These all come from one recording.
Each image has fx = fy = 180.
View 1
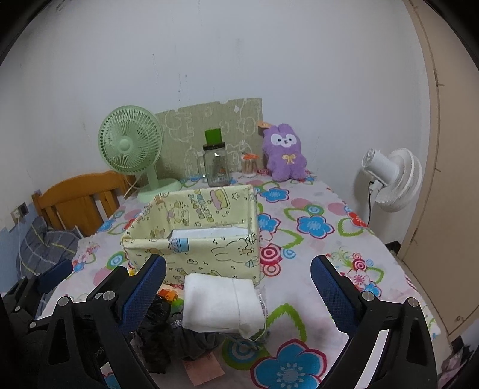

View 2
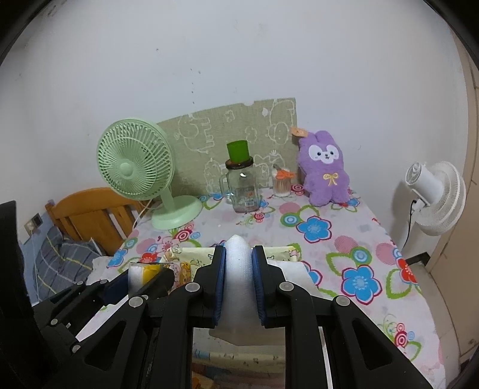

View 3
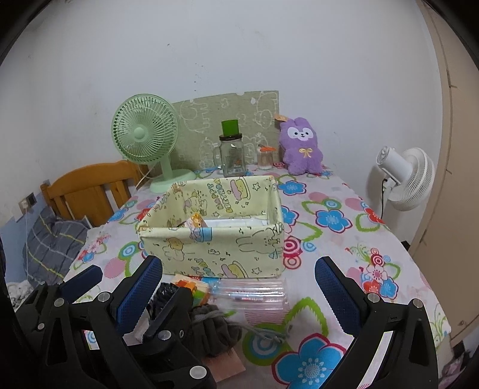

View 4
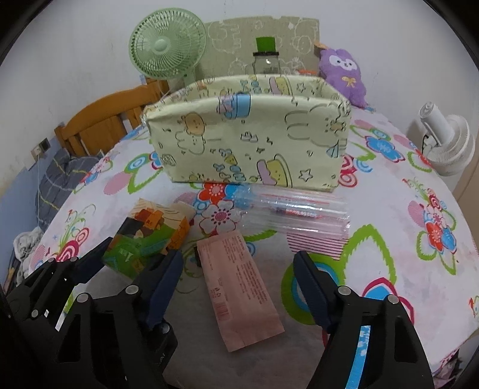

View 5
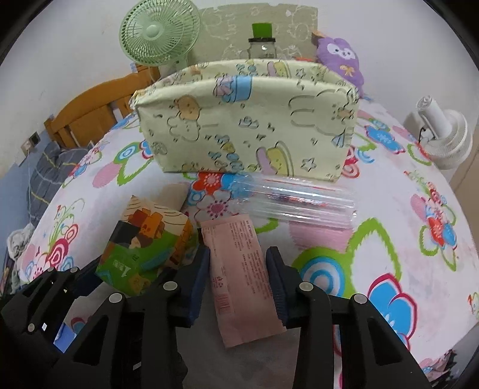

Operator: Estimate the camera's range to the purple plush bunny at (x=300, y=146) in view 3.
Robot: 548 mm
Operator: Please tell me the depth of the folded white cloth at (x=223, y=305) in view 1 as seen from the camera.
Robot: 178 mm
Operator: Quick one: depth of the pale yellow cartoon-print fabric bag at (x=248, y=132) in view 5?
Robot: 141 mm
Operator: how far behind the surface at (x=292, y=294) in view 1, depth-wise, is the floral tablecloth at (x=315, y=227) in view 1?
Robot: 126 mm
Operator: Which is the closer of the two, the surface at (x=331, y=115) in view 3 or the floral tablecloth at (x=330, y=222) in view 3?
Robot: the floral tablecloth at (x=330, y=222) in view 3
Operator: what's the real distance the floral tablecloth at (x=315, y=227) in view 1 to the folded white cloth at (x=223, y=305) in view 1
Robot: 258 mm
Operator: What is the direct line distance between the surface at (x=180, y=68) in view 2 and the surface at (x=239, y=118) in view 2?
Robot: 251 mm
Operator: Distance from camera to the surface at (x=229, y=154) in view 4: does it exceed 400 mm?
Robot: no
